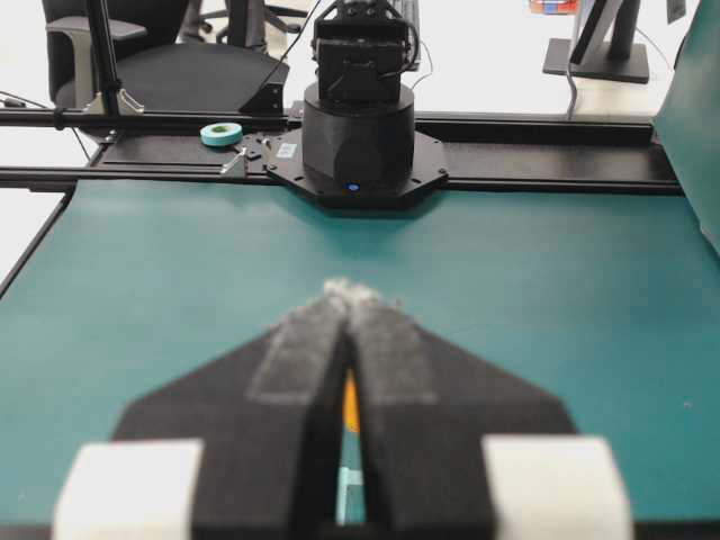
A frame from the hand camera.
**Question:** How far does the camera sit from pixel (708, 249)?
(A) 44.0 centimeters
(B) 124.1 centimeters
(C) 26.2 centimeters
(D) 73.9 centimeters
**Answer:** D

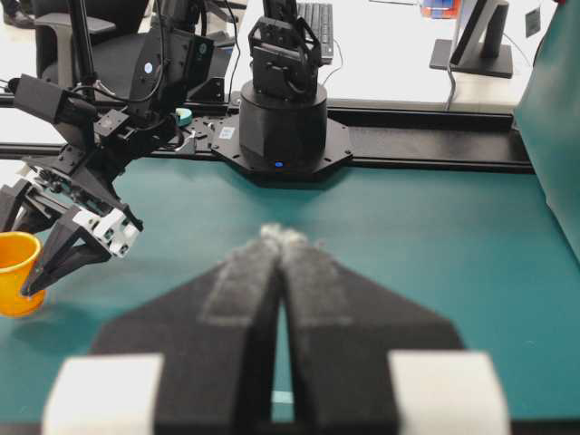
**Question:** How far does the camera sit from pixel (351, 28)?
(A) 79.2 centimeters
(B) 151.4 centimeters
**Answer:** B

